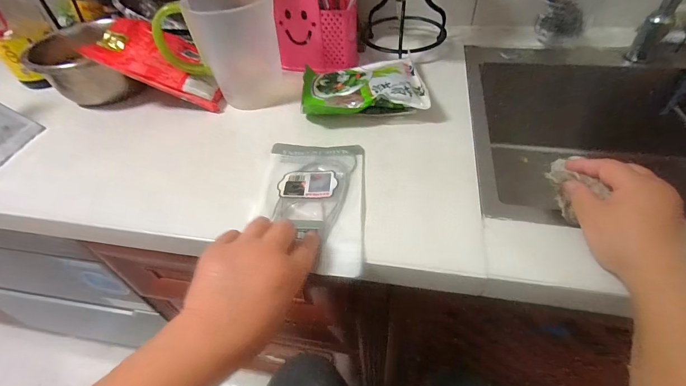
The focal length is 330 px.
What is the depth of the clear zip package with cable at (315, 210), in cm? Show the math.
Edges: (320, 147), (321, 273)
Physical size ≈ 15.6 cm
Size in pixels = sqrt((321 - 320)^2 + (273 - 147)^2) = 126 px
Depth = focal length * physical size / size in pixels = 330 * 15.6 / 126 = 40.9 cm
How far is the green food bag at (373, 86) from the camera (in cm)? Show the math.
Edges: (301, 100), (427, 90)
Physical size ≈ 20.9 cm
Size in pixels = sqrt((427 - 301)^2 + (100 - 90)^2) = 126 px
Depth = focal length * physical size / size in pixels = 330 * 20.9 / 126 = 54.7 cm
